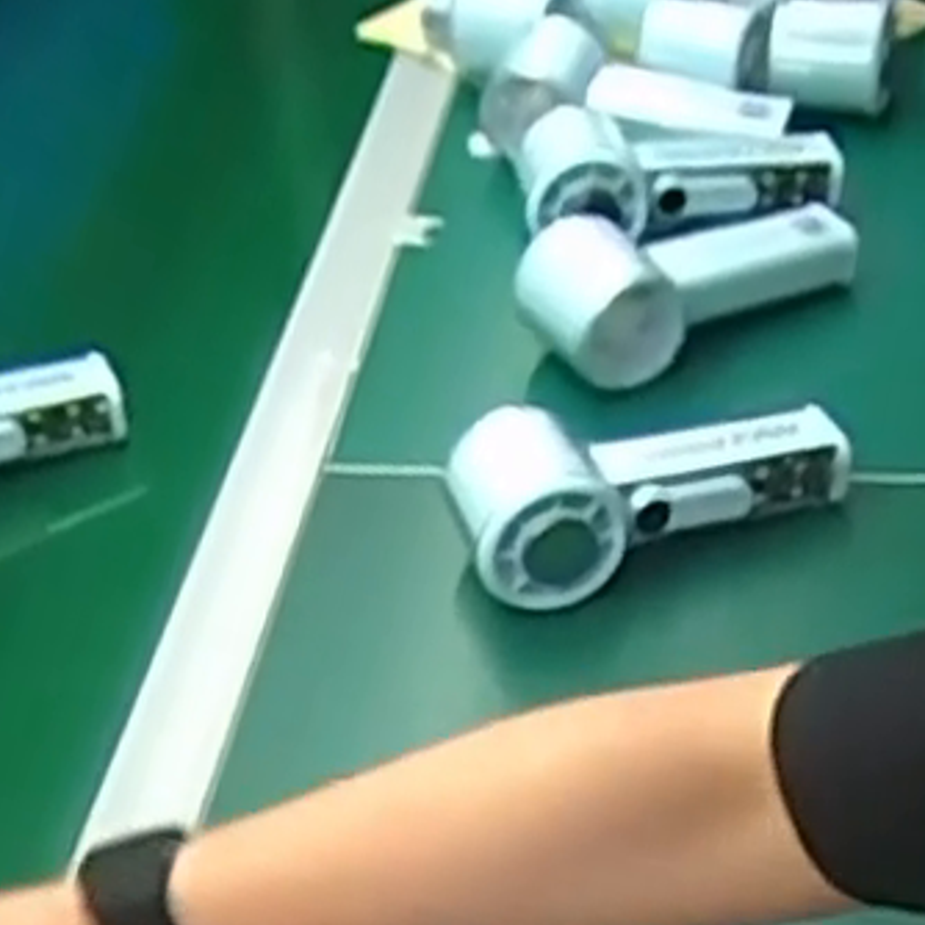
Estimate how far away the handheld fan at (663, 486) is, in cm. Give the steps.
Endpoints: (444, 489), (848, 489)
Actual size ≈ 15.1 cm
Apparent size = 848 − 444 = 404 px
Focal length ≈ 1770 px
Distance = focal length × actual size ÷ apparent size = 1770 × 15.1 ÷ 404 = 66.2 cm
